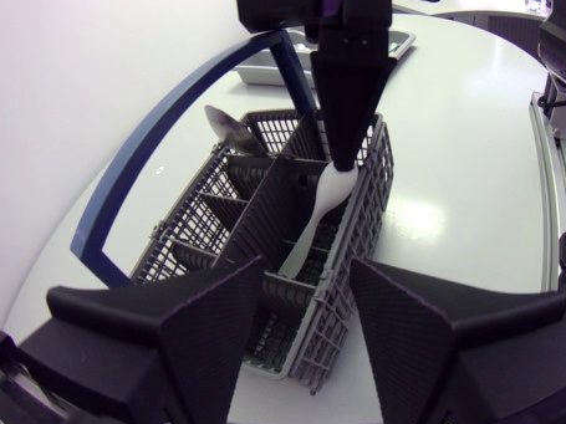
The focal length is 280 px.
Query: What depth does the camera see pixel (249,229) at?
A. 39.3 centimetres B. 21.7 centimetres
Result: B
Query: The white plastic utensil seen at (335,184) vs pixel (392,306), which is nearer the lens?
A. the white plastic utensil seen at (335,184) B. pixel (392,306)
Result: B
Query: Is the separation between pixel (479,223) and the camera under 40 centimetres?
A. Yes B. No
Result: A
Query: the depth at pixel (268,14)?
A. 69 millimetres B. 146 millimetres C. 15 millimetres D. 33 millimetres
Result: B
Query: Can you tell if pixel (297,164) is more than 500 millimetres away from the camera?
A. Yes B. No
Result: B
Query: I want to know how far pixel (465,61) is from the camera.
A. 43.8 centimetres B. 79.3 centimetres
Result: A
